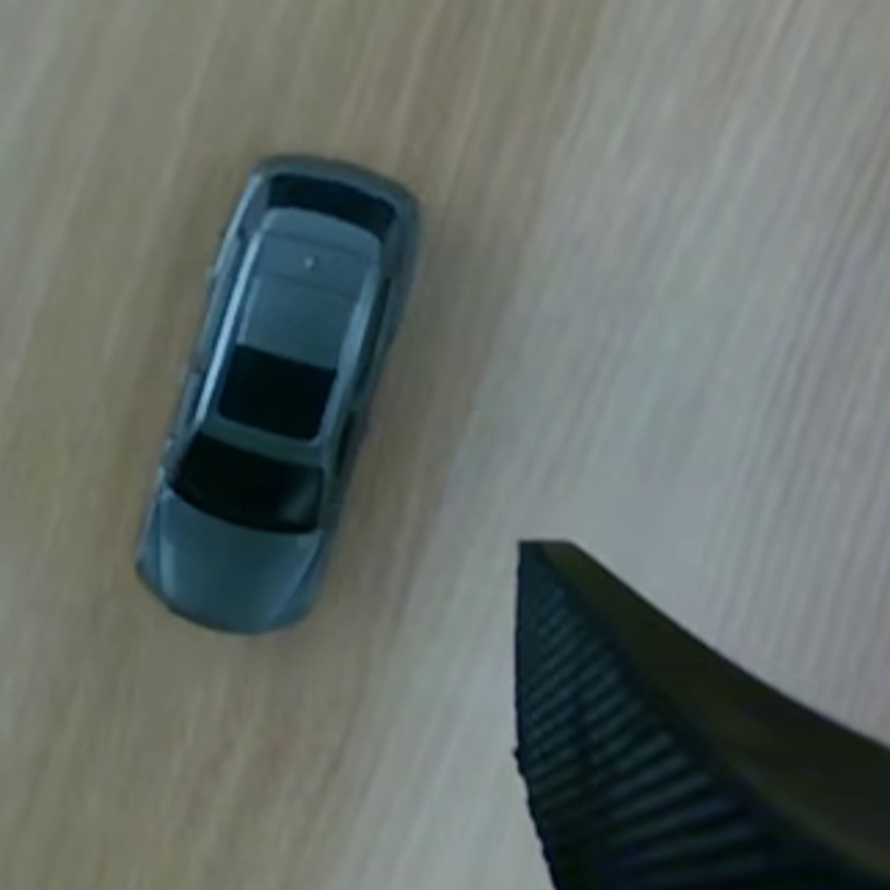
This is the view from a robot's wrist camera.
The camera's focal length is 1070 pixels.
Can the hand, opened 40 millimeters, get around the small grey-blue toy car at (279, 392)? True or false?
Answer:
True
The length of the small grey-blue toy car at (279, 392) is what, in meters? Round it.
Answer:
Roughly 0.07 meters
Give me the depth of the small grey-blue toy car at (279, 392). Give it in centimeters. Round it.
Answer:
Roughly 14 centimeters
